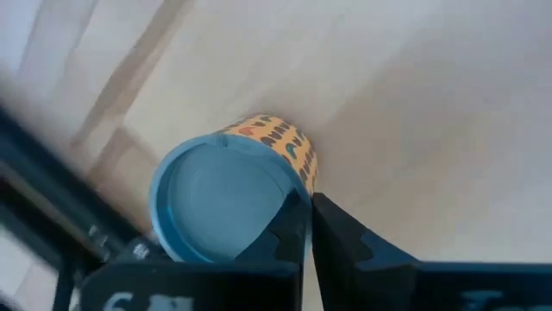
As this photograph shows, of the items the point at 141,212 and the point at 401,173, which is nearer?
the point at 401,173

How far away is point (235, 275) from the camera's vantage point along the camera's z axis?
3.5 centimetres

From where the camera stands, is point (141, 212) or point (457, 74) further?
point (141, 212)

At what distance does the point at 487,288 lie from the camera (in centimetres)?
3.5

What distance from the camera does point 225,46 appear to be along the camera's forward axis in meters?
0.153

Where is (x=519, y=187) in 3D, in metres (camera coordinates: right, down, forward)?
(0.122, 0.015, 0.140)

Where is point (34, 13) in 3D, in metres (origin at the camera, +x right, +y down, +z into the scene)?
(-0.155, -0.092, 0.176)

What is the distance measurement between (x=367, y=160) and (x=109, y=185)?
0.603 feet

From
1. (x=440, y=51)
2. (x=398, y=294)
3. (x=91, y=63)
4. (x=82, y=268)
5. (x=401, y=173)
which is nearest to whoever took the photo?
(x=398, y=294)

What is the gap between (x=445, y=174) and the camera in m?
0.146

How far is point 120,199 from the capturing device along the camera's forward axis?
0.208 metres

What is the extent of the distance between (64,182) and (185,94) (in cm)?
11.9

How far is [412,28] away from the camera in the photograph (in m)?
0.130

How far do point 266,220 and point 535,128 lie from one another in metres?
0.133

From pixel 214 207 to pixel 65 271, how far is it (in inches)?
6.19

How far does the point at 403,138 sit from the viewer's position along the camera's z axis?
14.6cm

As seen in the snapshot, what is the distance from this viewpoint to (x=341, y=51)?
14.0cm
